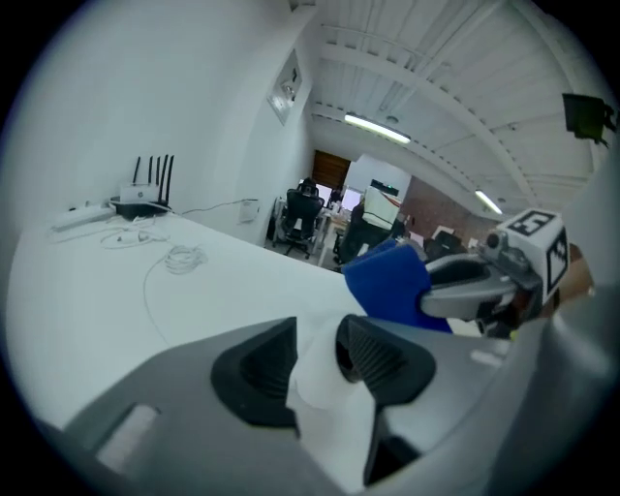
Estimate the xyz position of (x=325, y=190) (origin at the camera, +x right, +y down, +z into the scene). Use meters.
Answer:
(0.150, -0.947, 2.370)

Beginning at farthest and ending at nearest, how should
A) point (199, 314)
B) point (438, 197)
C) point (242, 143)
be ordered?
point (438, 197) → point (242, 143) → point (199, 314)

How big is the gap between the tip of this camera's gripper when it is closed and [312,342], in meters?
0.133

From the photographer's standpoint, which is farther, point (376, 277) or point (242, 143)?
point (242, 143)

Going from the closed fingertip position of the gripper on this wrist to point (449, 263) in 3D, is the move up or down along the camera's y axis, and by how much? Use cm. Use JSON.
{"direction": "up", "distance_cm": 3.3}

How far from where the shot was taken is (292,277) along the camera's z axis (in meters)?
0.357

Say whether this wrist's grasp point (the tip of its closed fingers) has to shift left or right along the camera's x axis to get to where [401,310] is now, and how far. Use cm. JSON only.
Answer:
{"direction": "right", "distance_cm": 7.0}

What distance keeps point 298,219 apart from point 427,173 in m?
3.369

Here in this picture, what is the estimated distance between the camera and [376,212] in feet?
4.150

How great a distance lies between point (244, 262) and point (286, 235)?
1681mm

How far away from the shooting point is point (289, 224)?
6.391ft

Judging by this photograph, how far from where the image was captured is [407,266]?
4.37 inches

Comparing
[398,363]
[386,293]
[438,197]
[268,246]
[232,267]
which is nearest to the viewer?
[398,363]

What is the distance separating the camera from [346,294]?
35.4 cm

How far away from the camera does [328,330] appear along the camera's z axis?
0.233 meters

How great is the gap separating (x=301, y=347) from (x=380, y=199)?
4.403 ft

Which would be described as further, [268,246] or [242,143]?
[268,246]

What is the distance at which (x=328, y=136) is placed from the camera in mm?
2937

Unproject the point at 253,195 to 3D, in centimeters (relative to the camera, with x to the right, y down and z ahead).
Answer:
(-56.0, -45.6, 120.1)

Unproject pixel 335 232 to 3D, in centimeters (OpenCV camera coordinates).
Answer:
(26.6, -17.9, 195.7)

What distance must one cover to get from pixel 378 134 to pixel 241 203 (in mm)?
3130

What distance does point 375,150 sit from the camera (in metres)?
2.877

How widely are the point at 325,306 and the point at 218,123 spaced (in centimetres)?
121.7

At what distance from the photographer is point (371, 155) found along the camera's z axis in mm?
3054

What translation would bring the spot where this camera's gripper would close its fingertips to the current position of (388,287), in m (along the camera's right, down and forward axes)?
(0.054, -0.018, 0.004)

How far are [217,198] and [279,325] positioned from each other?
112.5 cm

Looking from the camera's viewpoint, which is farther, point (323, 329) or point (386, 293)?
point (323, 329)
